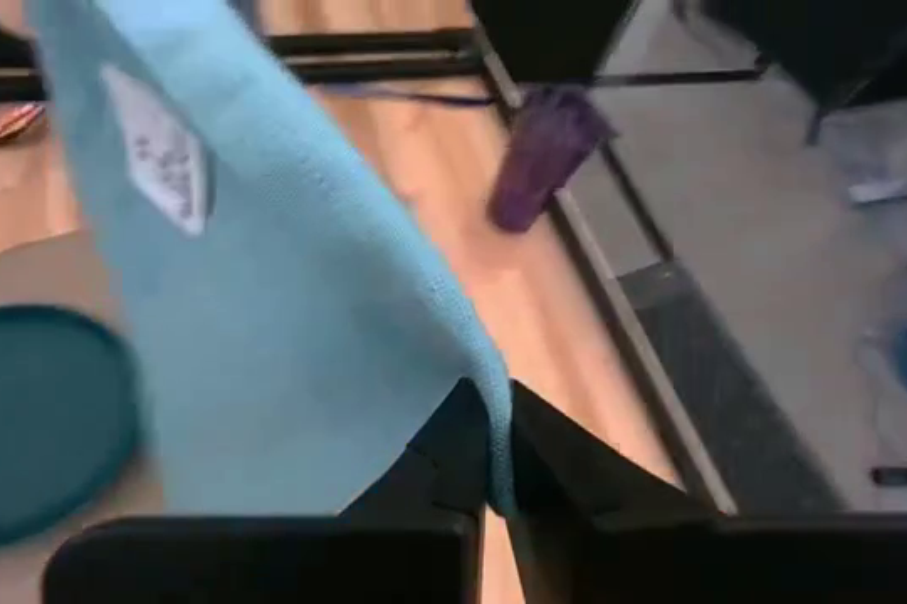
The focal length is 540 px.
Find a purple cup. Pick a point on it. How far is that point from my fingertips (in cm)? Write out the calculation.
Where the fingertips would meet: pixel (484, 397), depth: about 10.9 cm
Purple cup: pixel (560, 128), depth: about 54.0 cm
Ahead = object depth - fingertip depth = 54.0 - 10.9 = 43.1 cm
Right of the fingertips: about 11.7 cm
Down from the fingertips: about -19.5 cm
Total distance = sqrt(ahead^2 + right^2 + down^2) = sqrt(43.1^2 + 11.7^2 + (-19.5)^2) = 48.7 cm
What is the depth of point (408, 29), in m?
0.79
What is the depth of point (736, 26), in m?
2.61
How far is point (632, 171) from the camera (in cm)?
204.1
